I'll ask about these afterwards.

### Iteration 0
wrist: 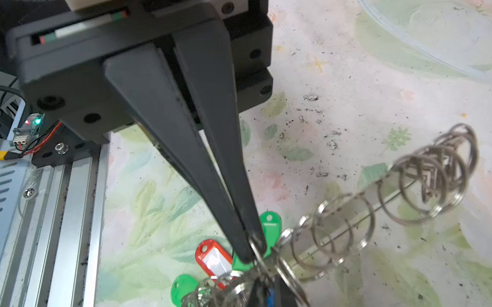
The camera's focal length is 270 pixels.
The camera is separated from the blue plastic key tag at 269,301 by 7.9 centimeters.

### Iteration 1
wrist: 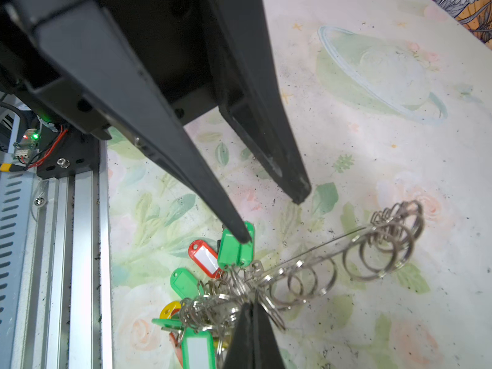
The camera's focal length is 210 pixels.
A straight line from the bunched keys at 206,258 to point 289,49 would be 37.9 centimeters long.
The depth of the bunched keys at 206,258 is 22.1 centimeters.

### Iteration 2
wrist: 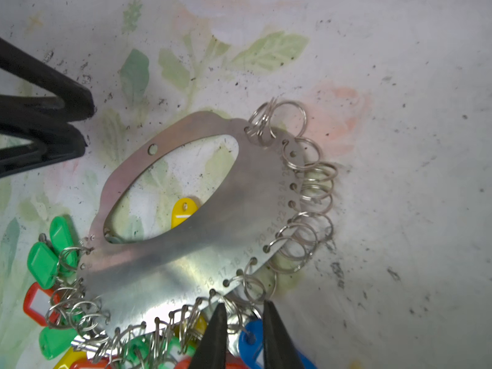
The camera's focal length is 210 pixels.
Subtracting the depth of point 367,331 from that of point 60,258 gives 5.4 centimeters.
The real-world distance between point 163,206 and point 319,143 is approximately 11.3 centimeters.
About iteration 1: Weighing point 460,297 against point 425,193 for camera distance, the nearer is point 460,297.
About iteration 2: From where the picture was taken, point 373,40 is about 13.3 centimeters away.
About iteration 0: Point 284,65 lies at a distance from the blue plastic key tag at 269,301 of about 32.5 centimeters.
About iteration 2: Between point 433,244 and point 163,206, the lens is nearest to point 433,244.
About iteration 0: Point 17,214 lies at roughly 29.6 centimeters from the camera.
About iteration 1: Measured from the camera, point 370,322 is 20.1 centimeters away.
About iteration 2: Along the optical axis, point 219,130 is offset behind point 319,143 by 2.0 centimeters.
